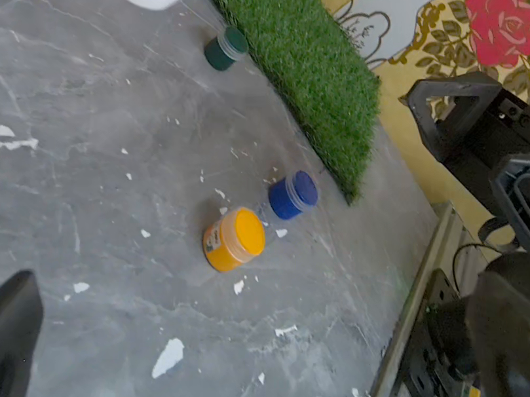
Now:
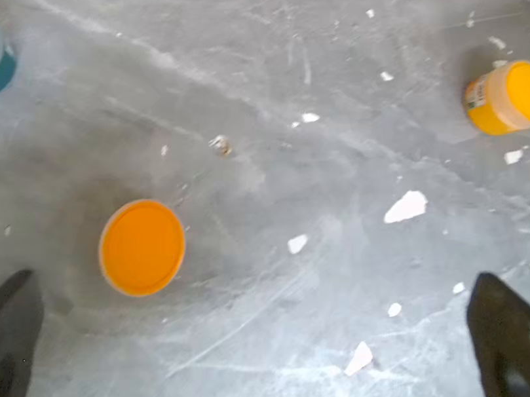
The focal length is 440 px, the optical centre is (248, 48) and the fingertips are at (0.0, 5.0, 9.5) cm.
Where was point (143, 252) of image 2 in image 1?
out of view
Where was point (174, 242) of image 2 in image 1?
out of view
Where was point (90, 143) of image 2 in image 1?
out of view
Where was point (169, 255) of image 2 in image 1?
out of view
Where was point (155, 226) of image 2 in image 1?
out of view
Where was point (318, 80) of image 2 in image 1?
[87, 246]
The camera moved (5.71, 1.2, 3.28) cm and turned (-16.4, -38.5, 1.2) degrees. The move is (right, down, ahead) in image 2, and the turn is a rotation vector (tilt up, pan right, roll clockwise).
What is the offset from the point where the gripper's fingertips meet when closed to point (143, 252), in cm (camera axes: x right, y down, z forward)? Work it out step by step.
Match in image 1: out of view, so can't triangulate
Depth ≈ 17.2 cm
Right of the camera ≈ -4.1 cm
Down from the camera ≈ 7.5 cm
Offset = (right, down, depth) - fingertips = (-4.1, 7.5, 17.2) - (0.0, 5.0, 9.5) = (-4.1, 2.5, 7.7) cm
Would closing now pinch that exact spot? no
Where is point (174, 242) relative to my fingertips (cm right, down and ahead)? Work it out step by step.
Match in image 1: out of view, so can't triangulate
Depth ≈ 17.5 cm
Right of the camera ≈ -3.0 cm
Down from the camera ≈ 7.2 cm
Offset = (right, down, depth) - fingertips = (-3.0, 7.2, 17.5) - (0.0, 5.0, 9.5) = (-3.0, 2.2, 8.0) cm
Would closing now pinch that exact spot? no
